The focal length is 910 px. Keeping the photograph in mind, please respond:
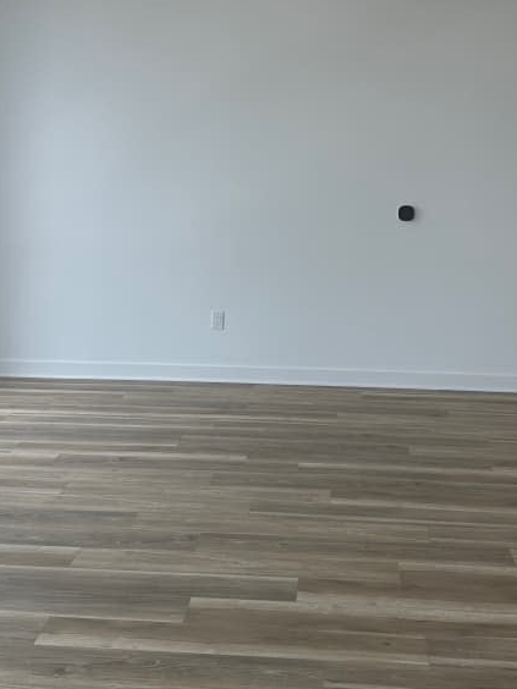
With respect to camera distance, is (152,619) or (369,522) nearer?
(152,619)

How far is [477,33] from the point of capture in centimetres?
538

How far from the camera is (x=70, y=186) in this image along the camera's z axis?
5774mm

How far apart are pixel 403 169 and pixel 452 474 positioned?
2.12 metres

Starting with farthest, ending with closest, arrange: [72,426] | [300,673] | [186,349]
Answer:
[186,349] > [72,426] > [300,673]

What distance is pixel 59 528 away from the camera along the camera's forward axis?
3.68m

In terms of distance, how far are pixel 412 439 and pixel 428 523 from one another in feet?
3.61

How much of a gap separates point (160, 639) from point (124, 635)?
4.5 inches

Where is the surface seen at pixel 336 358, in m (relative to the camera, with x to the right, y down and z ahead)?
(0.50, 0.08, 5.84)

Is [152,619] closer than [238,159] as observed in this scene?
Yes

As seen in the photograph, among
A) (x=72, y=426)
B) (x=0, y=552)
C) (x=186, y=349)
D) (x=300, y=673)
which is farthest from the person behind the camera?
(x=186, y=349)

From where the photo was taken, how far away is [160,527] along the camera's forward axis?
12.1ft

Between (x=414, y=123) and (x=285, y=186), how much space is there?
2.92ft

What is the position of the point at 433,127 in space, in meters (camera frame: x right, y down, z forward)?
(1.08, -1.34, 5.51)

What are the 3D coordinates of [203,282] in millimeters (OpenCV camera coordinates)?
(-350, -399, 5816)

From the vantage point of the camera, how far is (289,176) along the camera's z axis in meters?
5.64

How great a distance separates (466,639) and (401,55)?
372 cm

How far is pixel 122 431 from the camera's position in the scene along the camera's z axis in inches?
193

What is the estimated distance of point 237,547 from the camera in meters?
3.51

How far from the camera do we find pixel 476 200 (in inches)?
219

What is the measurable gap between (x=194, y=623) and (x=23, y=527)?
3.41ft

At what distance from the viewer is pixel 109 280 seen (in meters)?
5.86
